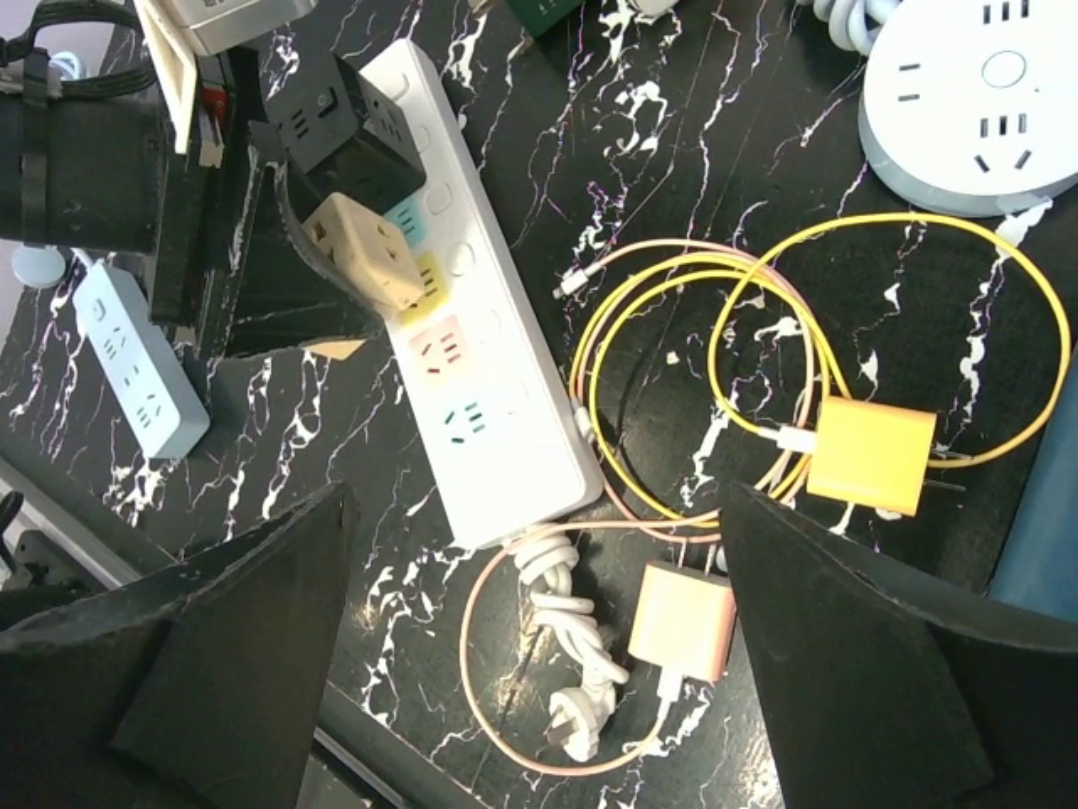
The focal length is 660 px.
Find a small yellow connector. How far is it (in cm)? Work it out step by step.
Position in the image: (869, 459)
Endpoints: (861, 504), (879, 405)
Span in the image = √((879 - 861)² + (504 - 405)²) = 101 px
Physical span ≈ 4.1 cm
Distance = focal length × physical span / span in the image = 660 × 4.1 / 101 = 26.8 cm
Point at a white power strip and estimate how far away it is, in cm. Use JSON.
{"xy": [162, 408], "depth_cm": 45.7}
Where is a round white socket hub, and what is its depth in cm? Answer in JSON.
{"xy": [971, 80], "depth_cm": 25.9}
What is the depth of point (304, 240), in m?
0.25
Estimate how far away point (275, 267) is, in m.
0.26
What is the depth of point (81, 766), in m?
0.06
